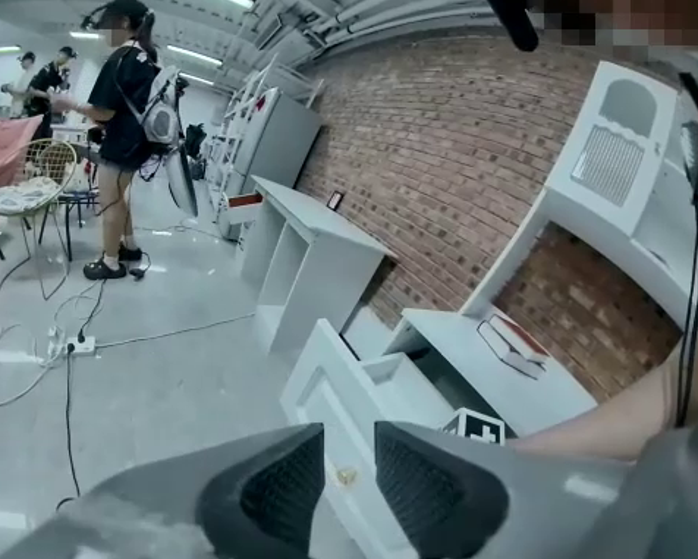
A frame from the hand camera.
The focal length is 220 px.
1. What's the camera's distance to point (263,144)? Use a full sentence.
The range from the camera to point (263,144) is 1777 mm.
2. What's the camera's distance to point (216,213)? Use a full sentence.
The range from the camera to point (216,213) is 2387 mm.
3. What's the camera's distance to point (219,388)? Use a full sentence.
The range from the camera to point (219,388) is 786 mm.
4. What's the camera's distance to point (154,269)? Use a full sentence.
The range from the camera to point (154,269) is 1193 mm.
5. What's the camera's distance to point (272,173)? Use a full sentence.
The range from the camera to point (272,173) is 1963 mm.
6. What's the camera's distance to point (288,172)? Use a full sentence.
The range from the camera to point (288,172) is 2040 mm.
